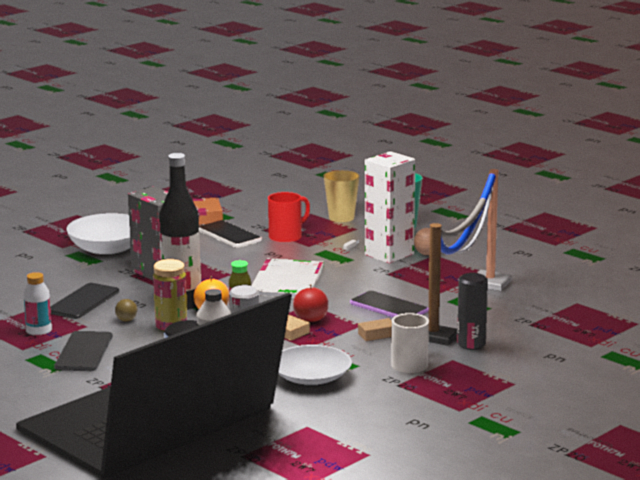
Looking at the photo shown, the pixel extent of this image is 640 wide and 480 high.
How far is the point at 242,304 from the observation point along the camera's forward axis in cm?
305.4

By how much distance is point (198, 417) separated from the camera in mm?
2800

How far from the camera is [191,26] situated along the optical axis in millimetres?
5479

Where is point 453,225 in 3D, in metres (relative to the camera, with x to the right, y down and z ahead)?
(0.291, -0.032, 3.764)

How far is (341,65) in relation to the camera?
5023 mm

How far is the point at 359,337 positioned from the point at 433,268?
195 millimetres

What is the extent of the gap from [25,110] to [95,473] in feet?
6.798

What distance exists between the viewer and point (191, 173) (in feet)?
13.477

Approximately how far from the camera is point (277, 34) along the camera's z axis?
17.634ft

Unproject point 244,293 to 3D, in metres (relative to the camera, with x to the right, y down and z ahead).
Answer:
(-0.134, 0.095, 3.059)

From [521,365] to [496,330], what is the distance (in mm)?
158

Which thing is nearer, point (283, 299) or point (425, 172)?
point (283, 299)

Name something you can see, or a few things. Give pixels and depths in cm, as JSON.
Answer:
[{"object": "can", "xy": [472, 311], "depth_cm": 312.0}, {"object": "phone", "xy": [387, 304], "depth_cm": 333.2}]

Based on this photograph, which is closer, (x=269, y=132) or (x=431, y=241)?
(x=431, y=241)

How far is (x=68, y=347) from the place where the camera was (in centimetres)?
315.2

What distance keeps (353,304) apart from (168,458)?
27.36 inches

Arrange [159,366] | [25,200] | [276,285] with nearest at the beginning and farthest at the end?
[159,366]
[276,285]
[25,200]

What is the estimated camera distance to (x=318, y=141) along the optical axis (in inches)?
170.79
